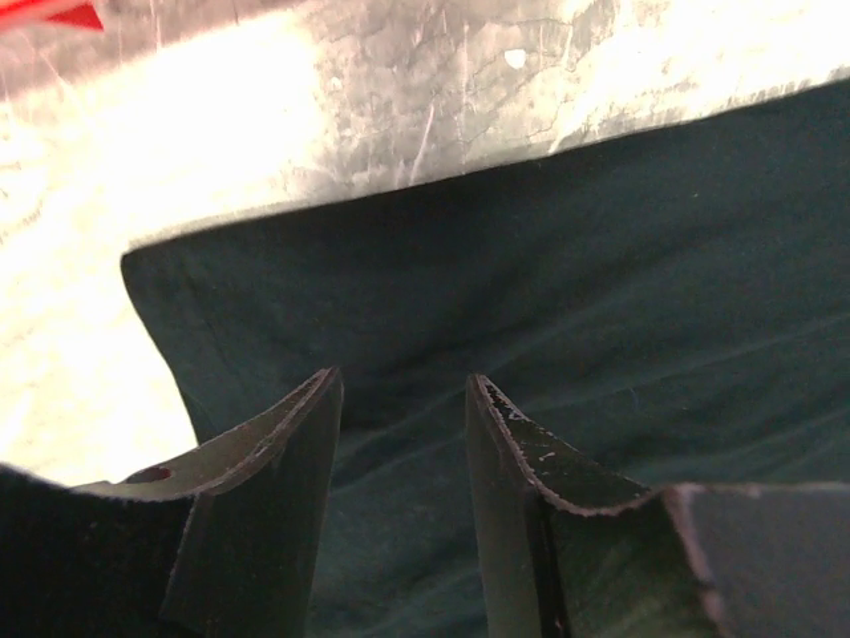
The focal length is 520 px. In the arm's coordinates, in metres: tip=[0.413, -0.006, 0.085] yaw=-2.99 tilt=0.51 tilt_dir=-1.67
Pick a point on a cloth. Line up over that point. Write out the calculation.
Cloth: at (647, 285)
Where the gripper would land: (387, 303)
Error right in the image ≈ 0.113 m
Error up in the image ≈ 0.004 m
Image right, in the arm's axes = (cos(yaw), sin(yaw)) = (cos(-2.99), sin(-2.99)) = (-0.989, -0.151)
Image up, in the arm's axes = (-sin(yaw), cos(yaw)) = (0.151, -0.989)
Move = error right × image right + error up × image up = 0.113 × (-0.989, -0.151) + 0.004 × (0.151, -0.989) = (-0.111, -0.021) m
Target = tip + move = (0.413, -0.006) + (-0.111, -0.021) = (0.302, -0.027) m
Length of the move = √((-0.111)² + (-0.021)²) = 0.113 m
Lined up before moving (within 0.02 m)? 0.113 ≥ 0.02, so no
